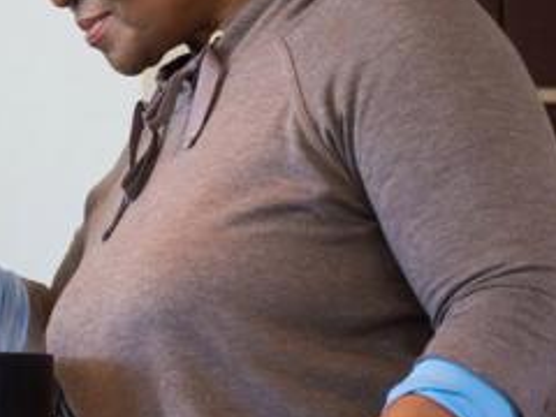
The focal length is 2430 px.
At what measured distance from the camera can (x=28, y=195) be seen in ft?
9.87

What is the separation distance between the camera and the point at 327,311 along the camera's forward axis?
1.62m

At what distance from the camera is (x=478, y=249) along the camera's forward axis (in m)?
1.45

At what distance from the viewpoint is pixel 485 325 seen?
55.5 inches

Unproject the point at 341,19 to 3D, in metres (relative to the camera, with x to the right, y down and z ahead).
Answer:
(0.04, -0.12, 1.60)

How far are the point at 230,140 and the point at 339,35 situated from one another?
0.12m

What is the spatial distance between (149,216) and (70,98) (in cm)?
136

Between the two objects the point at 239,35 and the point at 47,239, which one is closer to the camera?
the point at 239,35

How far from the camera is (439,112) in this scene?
4.92 ft

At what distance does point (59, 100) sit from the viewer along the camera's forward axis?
9.95ft

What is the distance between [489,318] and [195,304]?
28 cm

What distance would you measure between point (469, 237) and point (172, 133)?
1.20 feet

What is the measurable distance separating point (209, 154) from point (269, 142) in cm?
6

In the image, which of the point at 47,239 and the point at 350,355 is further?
the point at 47,239

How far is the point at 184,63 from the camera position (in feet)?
6.10

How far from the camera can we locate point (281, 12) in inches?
66.0

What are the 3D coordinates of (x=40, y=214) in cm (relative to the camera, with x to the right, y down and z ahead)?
(-30, 1, 301)

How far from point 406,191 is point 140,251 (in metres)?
0.24

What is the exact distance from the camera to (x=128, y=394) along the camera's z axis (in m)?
1.68

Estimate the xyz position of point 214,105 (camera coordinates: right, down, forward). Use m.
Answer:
(-0.04, -0.07, 1.71)
